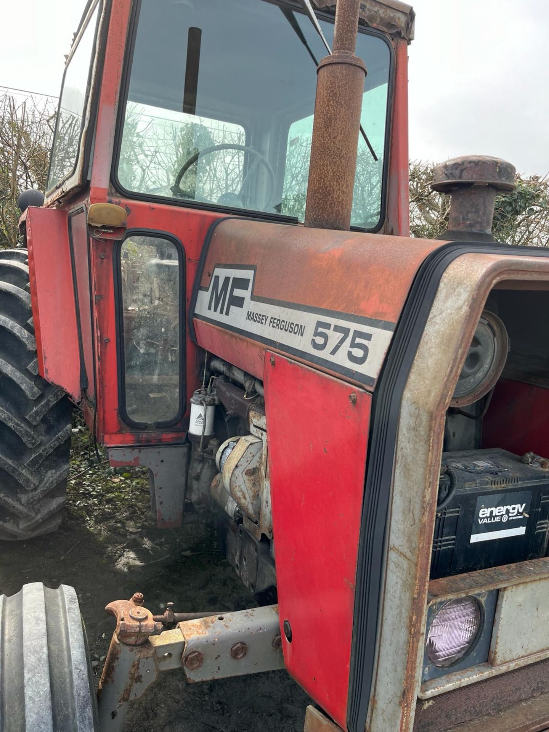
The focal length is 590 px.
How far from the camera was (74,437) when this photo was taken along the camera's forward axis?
436cm

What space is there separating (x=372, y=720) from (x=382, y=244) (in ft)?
3.41

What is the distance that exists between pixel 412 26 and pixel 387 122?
0.40m

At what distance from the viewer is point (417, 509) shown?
1.10 meters

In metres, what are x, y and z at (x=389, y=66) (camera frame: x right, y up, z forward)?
(0.49, 1.28, 2.52)

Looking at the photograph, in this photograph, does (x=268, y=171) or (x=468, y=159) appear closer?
(x=468, y=159)

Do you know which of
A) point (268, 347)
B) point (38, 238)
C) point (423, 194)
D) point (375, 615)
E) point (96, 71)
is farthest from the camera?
point (423, 194)

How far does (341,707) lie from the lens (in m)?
1.28

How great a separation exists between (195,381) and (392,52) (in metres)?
1.62

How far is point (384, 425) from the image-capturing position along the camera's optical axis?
1.16 metres

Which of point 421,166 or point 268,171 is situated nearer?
point 268,171

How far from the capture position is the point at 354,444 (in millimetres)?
1243

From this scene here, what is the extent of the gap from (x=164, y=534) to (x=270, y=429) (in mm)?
1788

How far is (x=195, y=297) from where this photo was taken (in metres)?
2.29

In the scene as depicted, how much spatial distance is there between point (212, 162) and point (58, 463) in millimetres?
1459

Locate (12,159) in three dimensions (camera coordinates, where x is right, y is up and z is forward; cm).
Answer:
(-320, 252, 719)

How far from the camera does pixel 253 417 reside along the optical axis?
1.94m

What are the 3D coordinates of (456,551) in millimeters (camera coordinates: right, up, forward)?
(435, -445, 1410)

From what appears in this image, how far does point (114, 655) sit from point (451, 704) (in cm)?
81

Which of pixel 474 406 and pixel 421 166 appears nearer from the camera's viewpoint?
pixel 474 406

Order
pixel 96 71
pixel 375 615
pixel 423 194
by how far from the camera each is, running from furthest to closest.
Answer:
pixel 423 194, pixel 96 71, pixel 375 615

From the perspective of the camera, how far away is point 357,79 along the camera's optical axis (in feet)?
5.66

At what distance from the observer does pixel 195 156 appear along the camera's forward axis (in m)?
2.28
